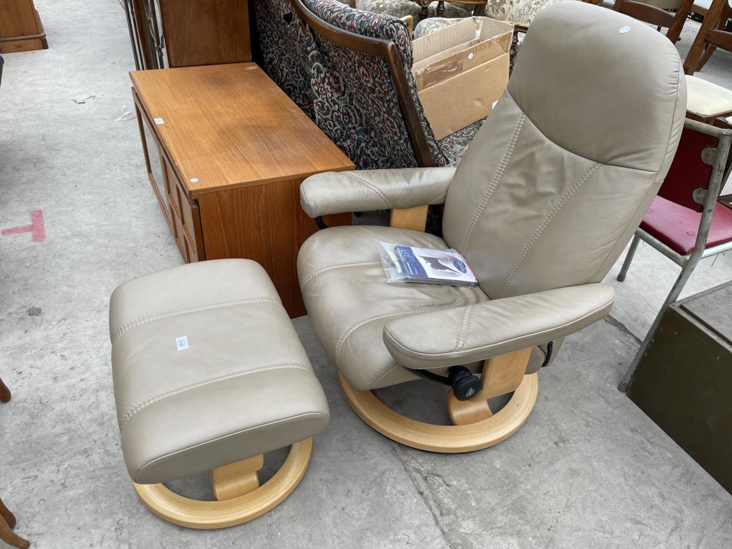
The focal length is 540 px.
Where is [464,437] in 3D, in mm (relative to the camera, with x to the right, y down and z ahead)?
(283, 471, 1544)

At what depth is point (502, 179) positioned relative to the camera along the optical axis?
153 cm

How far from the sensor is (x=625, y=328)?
2.07 meters

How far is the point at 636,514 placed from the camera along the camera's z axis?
4.77ft

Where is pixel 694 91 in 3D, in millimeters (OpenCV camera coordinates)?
(1429, -796, 2334)

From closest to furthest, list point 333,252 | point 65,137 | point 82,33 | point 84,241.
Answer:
point 333,252 < point 84,241 < point 65,137 < point 82,33

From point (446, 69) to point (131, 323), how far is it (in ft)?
5.05

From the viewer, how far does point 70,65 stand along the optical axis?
4016 millimetres

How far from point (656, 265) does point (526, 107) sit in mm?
1358

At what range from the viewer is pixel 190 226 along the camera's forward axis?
176 cm

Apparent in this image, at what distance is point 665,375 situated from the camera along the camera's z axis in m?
1.64

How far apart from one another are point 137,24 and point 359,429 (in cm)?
266

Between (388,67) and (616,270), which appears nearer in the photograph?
(388,67)

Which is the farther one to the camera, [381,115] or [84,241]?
[84,241]

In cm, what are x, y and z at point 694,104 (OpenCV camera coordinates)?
(137, -71, 224)

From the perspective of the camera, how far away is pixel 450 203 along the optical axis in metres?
1.68

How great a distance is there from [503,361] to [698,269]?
5.15 feet

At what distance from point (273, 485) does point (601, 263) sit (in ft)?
3.30

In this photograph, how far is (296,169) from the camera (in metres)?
1.71

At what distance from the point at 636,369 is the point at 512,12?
2721 mm

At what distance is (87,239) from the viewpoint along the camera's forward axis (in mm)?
2334

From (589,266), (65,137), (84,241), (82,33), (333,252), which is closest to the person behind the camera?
(589,266)

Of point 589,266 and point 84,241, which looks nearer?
point 589,266
